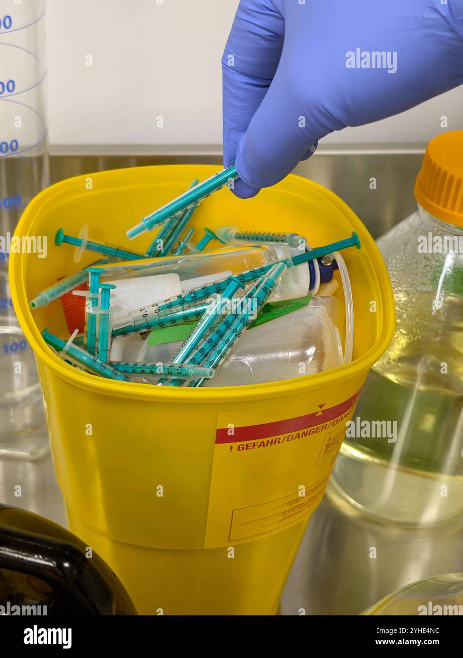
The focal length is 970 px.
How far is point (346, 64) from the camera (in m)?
0.41
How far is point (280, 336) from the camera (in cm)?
51.0
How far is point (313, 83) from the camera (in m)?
0.42
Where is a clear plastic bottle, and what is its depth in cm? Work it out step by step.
Position in the image: (275, 348)
Edges: (138, 360), (338, 334)
Apparent size = √((338 − 138)² + (360 − 334)²) = 202 px
True size ≈ 10.5 cm
Depth = focal length × true size / apparent size = 970 × 10.5 / 202 = 50.4 cm
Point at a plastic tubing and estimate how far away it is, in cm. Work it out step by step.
Position in the image: (348, 308)
Edges: (337, 251), (351, 360)
Apparent size = √((351 − 337)² + (360 − 251)²) = 110 px
True size ≈ 5.8 cm
Depth = focal length × true size / apparent size = 970 × 5.8 / 110 = 51.1 cm
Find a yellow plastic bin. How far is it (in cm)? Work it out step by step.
Position in the image: (194, 445)
Edges: (177, 165), (210, 612)
Apparent size = √((210 − 177)² + (612 − 165)²) = 448 px
True size ≈ 21.4 cm
Depth = focal length × true size / apparent size = 970 × 21.4 / 448 = 46.3 cm
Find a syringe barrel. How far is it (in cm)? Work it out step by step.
Position in the image: (183, 202)
Edges: (128, 236), (235, 170)
Apparent size = √((235 − 128)² + (236 − 170)²) = 126 px
True size ≈ 6.8 cm
Depth = focal length × true size / apparent size = 970 × 6.8 / 126 = 52.3 cm
